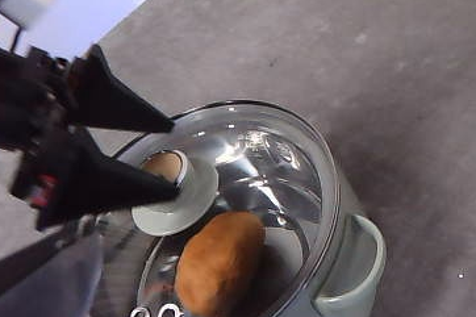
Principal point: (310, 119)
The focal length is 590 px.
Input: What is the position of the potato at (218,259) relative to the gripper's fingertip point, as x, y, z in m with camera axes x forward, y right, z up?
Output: (0.340, -0.073, -0.087)
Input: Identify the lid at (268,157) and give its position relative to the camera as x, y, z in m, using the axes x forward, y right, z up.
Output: (0.535, -0.038, -0.034)
